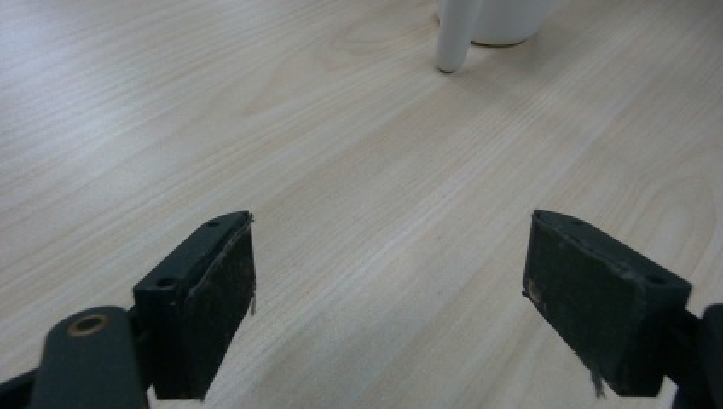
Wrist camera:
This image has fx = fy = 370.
1. From where this photo was taken, how far away is pixel (x=140, y=302)?
0.063 m
2. From where this photo was taken, how far away is pixel (x=653, y=229)?
0.161 m
3. From where this photo was taken, how far away is pixel (x=338, y=247)?
0.148 m
4. From where this photo was taken, how far away is pixel (x=420, y=137)?
0.186 m
5. From where this photo was taken, how far away is pixel (x=549, y=268)?
0.088 m
6. From where this photo was taken, how far away is pixel (x=478, y=147)?
0.184 m
7. What's the camera depth reading for pixel (x=232, y=21)?
0.240 m
